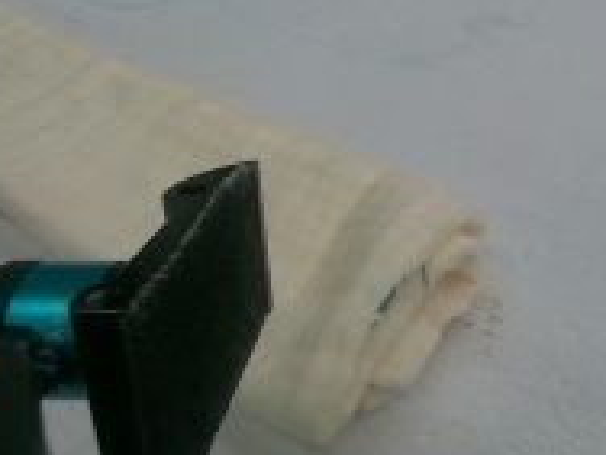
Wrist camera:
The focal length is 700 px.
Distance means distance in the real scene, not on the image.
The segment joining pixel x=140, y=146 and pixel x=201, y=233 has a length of 6.0 in.
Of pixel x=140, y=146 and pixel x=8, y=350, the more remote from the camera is pixel x=140, y=146.
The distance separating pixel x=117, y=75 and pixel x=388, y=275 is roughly 5.4 in.
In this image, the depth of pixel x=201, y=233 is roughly 3.5 in.
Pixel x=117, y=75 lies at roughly 10.3 in from the camera.
